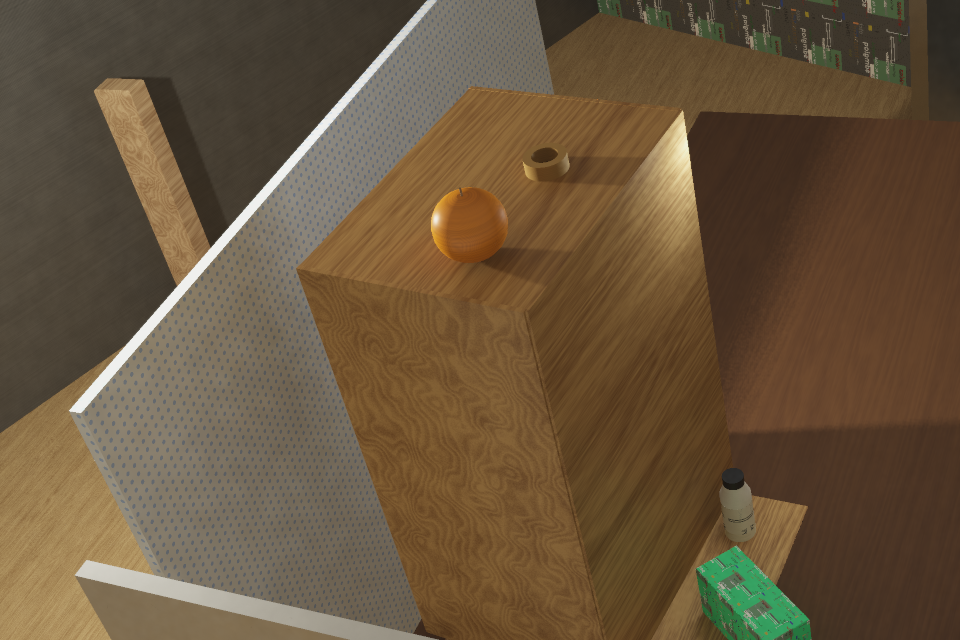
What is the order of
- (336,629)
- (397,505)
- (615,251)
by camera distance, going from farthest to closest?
1. (397,505)
2. (615,251)
3. (336,629)

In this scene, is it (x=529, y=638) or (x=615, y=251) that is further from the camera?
(x=529, y=638)

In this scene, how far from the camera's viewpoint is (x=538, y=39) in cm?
296.0

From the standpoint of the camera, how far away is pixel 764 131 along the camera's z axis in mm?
2815

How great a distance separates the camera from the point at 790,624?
177.6 cm

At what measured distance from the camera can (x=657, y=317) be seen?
1.748m

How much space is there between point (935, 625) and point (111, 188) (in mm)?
2810

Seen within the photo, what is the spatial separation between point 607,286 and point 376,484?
424mm

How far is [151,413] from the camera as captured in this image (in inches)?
77.00

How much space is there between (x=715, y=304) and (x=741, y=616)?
2.460 ft

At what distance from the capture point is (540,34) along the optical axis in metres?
2.966

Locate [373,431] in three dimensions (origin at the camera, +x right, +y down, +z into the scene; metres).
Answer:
(-0.130, 0.136, 1.748)

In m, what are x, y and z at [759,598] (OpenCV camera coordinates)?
(0.354, 0.353, 1.817)

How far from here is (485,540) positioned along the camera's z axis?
5.826 feet

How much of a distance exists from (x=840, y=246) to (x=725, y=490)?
0.693 metres

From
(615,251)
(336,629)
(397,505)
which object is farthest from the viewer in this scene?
(397,505)

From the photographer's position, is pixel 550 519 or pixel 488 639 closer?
pixel 550 519

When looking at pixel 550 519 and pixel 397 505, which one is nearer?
pixel 550 519

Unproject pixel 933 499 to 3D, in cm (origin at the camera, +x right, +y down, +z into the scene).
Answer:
(63.3, 25.1, 200.1)

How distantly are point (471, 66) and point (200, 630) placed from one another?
5.178ft

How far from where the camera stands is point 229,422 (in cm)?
212.1

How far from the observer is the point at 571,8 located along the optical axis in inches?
201.52

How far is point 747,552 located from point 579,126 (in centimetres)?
66.8
